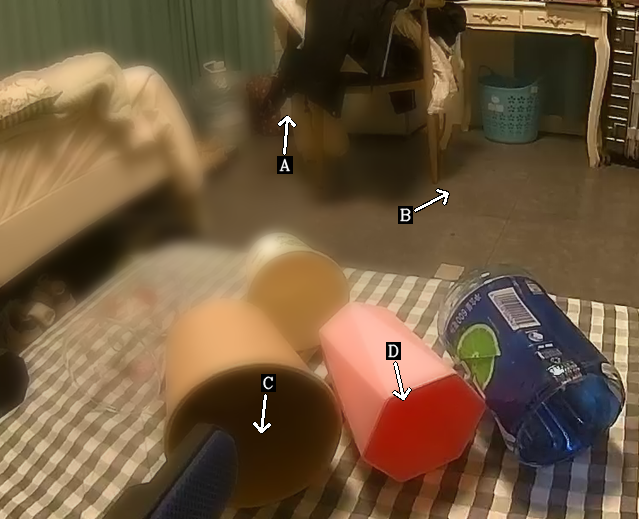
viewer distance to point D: 0.23 m
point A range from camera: 2.80 m
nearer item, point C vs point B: point C
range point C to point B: 1.76 m
